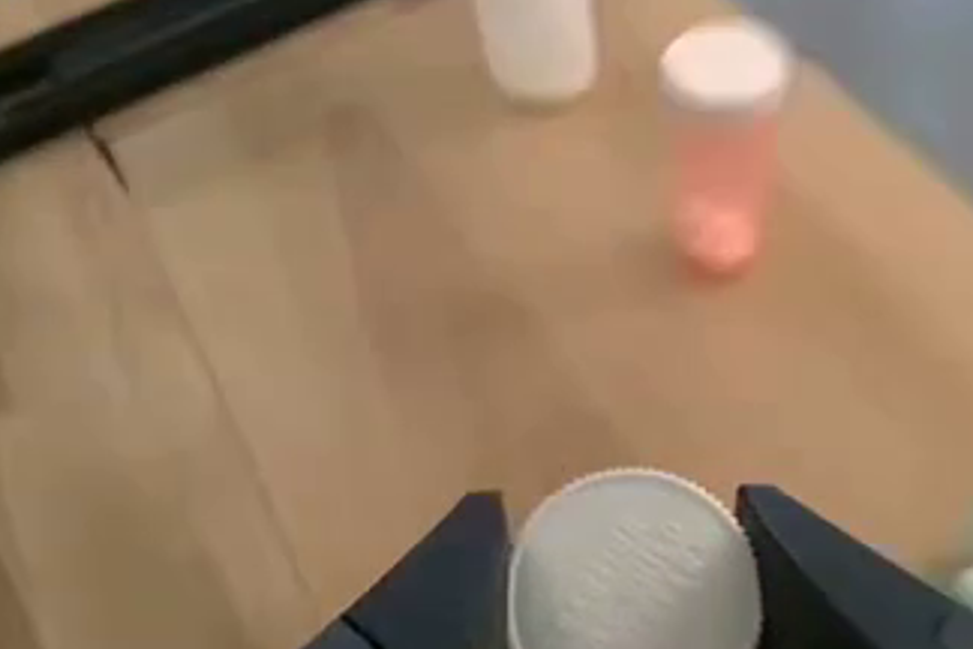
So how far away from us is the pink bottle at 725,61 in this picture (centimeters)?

Approximately 20.9 centimeters

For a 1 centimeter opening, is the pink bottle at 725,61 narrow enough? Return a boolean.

False

